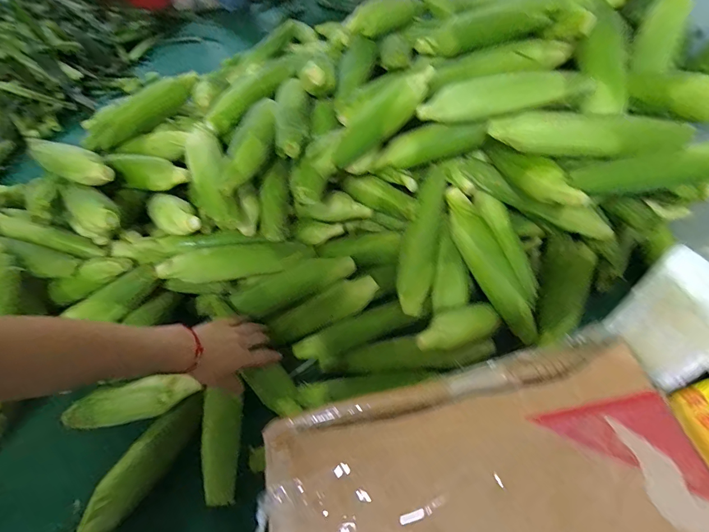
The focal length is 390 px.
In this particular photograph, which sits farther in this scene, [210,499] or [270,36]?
[270,36]

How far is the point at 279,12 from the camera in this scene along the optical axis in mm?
1666

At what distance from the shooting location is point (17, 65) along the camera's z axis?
1097mm

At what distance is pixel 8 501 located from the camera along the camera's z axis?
0.575 metres

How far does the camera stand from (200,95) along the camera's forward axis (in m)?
0.751

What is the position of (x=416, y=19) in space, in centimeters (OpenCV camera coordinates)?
(12.0, -47.7, 76.4)

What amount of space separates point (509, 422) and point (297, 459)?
0.164 metres

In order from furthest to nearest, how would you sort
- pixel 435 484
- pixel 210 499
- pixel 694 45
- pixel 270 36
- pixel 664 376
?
pixel 270 36, pixel 694 45, pixel 210 499, pixel 664 376, pixel 435 484

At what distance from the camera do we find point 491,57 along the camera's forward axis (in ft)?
2.025

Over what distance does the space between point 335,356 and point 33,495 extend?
48.4 centimetres

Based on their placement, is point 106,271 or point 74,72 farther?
point 74,72

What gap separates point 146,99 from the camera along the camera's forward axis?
68.9cm

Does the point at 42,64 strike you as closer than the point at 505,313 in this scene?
No

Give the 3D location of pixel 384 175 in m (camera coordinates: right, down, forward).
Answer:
(0.050, -0.151, 0.660)

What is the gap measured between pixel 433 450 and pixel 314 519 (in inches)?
3.80

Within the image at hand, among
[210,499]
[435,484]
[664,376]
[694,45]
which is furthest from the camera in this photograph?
[694,45]

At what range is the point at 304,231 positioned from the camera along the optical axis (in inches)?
27.09

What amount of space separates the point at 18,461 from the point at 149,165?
0.495 m

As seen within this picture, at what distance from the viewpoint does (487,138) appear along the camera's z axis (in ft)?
1.940

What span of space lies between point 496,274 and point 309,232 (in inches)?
12.47

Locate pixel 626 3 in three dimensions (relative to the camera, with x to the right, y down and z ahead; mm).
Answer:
(412, -397, 597)

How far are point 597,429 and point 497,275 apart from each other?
327 mm

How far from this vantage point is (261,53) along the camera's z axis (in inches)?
45.35
